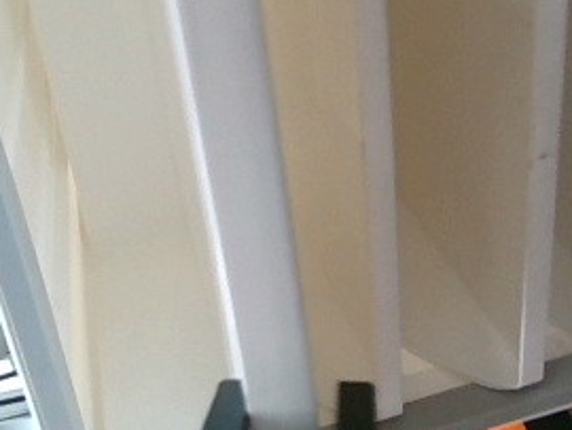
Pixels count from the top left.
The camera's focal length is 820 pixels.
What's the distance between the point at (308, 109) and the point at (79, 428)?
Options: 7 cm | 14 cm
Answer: 14 cm
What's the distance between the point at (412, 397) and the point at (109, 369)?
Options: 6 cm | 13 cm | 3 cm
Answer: 13 cm
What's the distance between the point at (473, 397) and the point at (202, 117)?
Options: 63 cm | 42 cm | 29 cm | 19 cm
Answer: 29 cm
